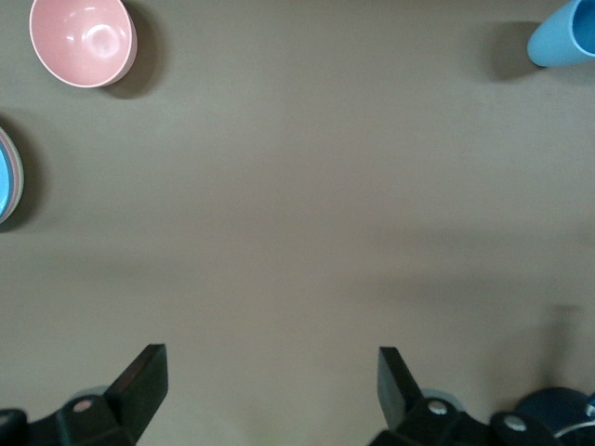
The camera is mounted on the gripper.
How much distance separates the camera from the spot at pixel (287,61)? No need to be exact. 51 centimeters.
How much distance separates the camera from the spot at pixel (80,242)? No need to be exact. 58 centimeters.
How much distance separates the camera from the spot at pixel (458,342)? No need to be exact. 59 centimeters.
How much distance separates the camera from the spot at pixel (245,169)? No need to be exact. 54 centimeters.
